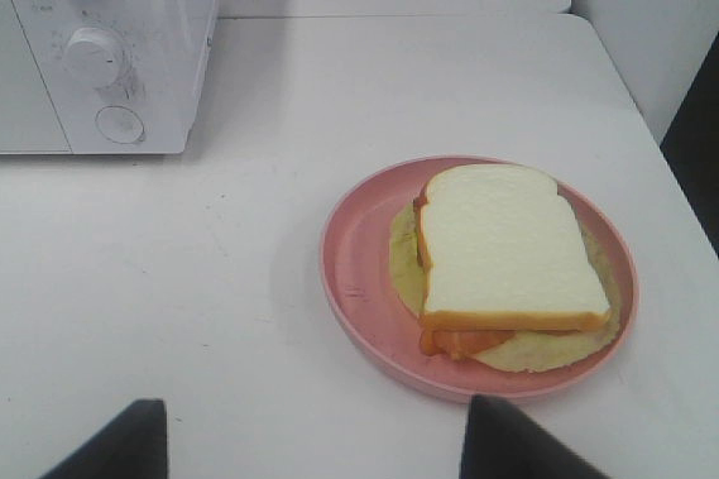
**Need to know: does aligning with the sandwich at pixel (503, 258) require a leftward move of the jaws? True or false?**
False.

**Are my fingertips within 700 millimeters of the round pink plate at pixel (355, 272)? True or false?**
True.

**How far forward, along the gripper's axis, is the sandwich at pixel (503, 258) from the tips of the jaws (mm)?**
272

